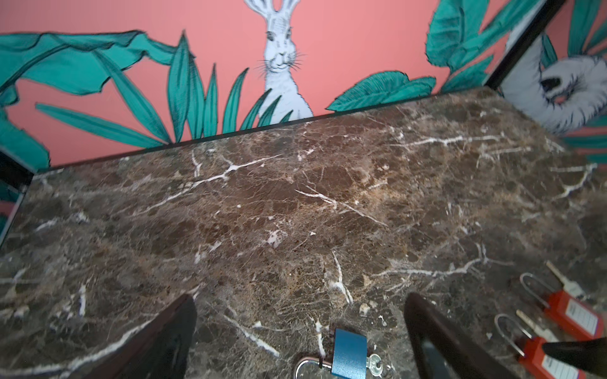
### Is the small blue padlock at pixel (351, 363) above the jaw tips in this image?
No.

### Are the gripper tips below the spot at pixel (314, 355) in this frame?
No.

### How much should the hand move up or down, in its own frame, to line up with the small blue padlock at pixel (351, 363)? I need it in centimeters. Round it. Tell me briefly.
It's 20 cm down in the gripper's frame.

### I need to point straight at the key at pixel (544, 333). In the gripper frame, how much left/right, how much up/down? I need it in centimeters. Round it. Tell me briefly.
Go 33 cm right and 21 cm down.

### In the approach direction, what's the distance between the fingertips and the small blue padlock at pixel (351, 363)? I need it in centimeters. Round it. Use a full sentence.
Only counting the approach direction, the small blue padlock at pixel (351, 363) is forward of the fingertip plane by 7 cm.

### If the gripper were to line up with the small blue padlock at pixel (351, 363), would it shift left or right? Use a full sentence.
Horizontally, the small blue padlock at pixel (351, 363) is offset from the gripper to the right.

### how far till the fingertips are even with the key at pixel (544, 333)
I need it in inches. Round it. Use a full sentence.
The axial distance from the jaws to the key at pixel (544, 333) is 4 in.

